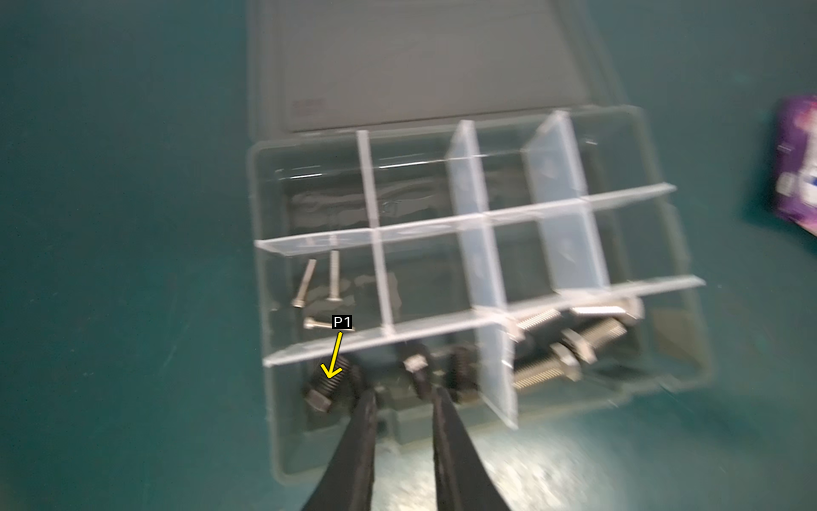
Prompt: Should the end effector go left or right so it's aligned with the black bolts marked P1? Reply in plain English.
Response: The lateral correction needed for the black bolts marked P1 is to the left.

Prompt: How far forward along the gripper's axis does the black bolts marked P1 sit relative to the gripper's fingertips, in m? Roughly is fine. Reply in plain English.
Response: Measured along the approach axis, the fingertips are short of the black bolts marked P1 by 0.08m.

